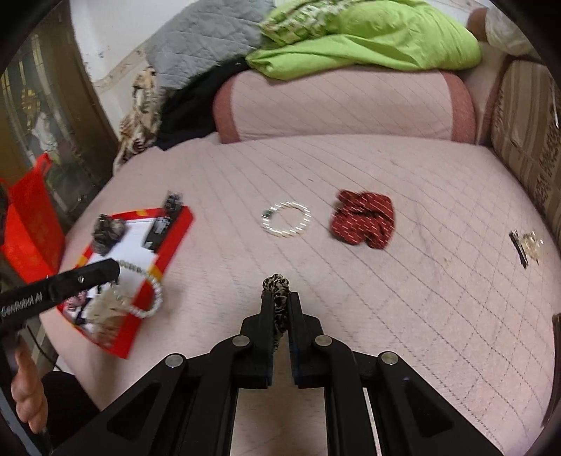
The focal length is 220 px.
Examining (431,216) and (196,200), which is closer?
(431,216)

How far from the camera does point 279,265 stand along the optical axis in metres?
0.256

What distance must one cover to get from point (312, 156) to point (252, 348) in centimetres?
40.5

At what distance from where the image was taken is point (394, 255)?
226mm

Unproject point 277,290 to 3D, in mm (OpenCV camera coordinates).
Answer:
(0, 30, 130)

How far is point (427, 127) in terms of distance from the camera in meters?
0.397

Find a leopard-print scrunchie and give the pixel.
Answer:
(278, 291)

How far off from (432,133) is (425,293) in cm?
47.3

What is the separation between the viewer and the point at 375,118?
43.7 centimetres

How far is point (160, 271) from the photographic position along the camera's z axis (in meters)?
0.274

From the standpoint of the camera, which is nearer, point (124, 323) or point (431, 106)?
point (124, 323)

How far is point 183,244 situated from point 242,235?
10.0cm

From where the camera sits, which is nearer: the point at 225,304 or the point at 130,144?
the point at 225,304

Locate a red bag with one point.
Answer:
(31, 224)

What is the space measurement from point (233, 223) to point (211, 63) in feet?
2.124

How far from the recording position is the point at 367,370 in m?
0.061

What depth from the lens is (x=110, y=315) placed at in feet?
0.635

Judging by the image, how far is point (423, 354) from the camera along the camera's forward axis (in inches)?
5.75

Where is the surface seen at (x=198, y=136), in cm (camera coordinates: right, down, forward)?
(-27.1, -36.9, 65.3)
